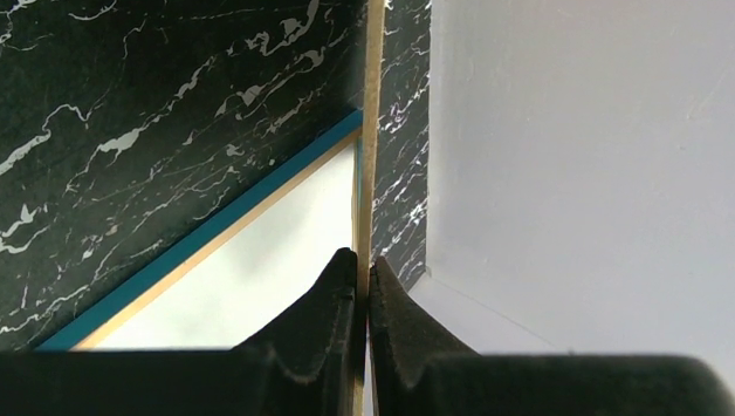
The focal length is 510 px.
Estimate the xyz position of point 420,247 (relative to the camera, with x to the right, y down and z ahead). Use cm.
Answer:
(10.0, 7.5, 95.7)

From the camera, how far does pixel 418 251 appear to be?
958 millimetres

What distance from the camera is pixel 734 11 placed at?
1.320ft

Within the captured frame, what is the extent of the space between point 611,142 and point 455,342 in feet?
1.831

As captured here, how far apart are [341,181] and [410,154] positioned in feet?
0.525

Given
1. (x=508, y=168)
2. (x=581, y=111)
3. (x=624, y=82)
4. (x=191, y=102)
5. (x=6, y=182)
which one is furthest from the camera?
(x=508, y=168)

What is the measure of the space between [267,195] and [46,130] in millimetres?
198

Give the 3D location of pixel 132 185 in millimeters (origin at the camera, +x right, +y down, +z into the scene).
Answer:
(-163, -15, 350)

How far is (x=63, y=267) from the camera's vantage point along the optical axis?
1.105 feet

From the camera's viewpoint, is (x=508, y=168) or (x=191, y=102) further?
(x=508, y=168)

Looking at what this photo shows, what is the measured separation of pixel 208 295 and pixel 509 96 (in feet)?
1.342

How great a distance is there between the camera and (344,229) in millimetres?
647

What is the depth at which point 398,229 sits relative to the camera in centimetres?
81.2

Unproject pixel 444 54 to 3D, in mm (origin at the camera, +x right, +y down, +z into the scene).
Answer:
(94, -189, 621)

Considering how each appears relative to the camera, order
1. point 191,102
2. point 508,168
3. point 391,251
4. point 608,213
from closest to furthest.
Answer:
point 191,102 < point 608,213 < point 508,168 < point 391,251

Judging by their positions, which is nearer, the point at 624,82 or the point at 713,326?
the point at 624,82

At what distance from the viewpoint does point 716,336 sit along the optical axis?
0.679m

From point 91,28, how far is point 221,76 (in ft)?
0.332

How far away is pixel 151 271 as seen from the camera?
1.298 ft

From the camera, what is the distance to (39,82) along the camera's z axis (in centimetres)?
26.7

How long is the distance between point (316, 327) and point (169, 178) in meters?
0.318

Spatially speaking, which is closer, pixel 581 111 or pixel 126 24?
pixel 126 24

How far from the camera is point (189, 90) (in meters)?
0.349
